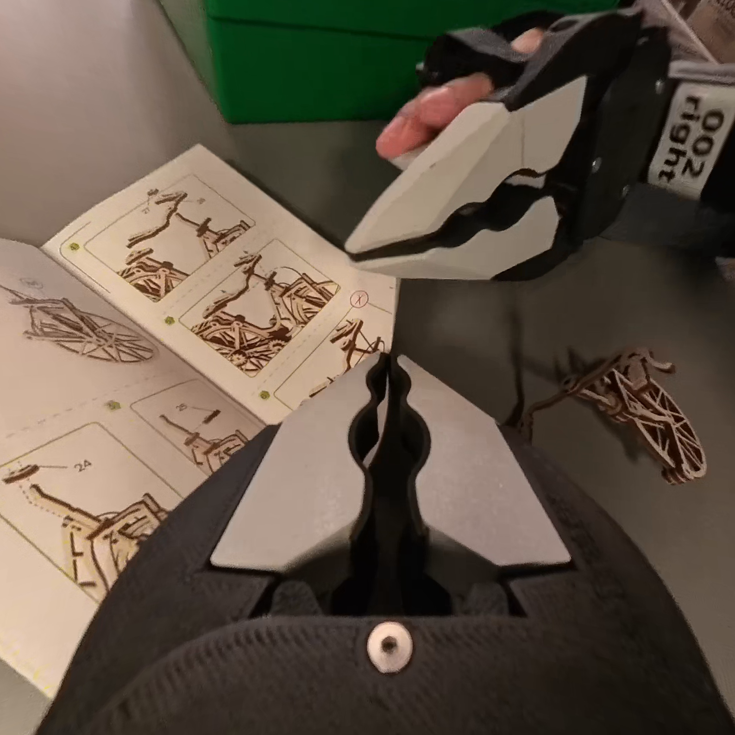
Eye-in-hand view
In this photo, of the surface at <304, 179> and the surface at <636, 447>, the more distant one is the surface at <304, 179>.
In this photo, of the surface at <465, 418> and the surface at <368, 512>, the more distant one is the surface at <465, 418>.
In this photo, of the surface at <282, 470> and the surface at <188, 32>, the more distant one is the surface at <188, 32>.
